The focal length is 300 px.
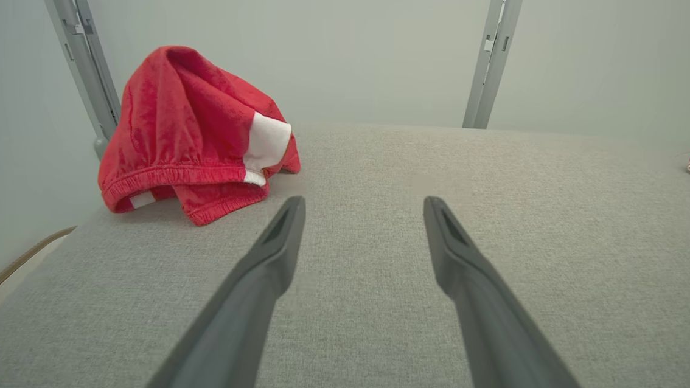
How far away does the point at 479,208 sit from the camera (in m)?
0.31

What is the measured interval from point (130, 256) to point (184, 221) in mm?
53

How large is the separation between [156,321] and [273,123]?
18.4cm

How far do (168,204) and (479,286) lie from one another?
1.090 feet

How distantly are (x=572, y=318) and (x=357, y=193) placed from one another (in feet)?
0.71

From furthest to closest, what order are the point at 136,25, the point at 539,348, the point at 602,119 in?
the point at 602,119, the point at 136,25, the point at 539,348

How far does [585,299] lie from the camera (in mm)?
227

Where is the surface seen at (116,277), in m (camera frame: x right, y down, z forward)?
(-0.186, 0.068, 0.243)

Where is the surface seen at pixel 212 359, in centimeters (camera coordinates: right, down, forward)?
(-2.5, 3.2, 5.7)

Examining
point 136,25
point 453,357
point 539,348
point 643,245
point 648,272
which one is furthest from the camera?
point 136,25

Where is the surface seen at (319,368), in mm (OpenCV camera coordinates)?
(-17, 114, 194)

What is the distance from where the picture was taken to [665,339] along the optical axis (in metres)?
0.20

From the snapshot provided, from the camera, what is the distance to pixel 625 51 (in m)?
0.70

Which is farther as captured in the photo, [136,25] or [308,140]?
[136,25]

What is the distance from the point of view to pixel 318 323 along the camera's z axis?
214 millimetres

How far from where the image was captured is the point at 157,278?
24.1 centimetres

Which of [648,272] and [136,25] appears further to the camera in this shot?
[136,25]

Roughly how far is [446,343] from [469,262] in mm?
160

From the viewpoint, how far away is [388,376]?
19.2 centimetres

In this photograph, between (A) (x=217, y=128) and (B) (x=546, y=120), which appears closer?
(A) (x=217, y=128)

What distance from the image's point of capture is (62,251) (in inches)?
10.85

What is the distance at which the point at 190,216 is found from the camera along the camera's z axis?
0.28 m

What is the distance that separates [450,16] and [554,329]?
2.356 feet
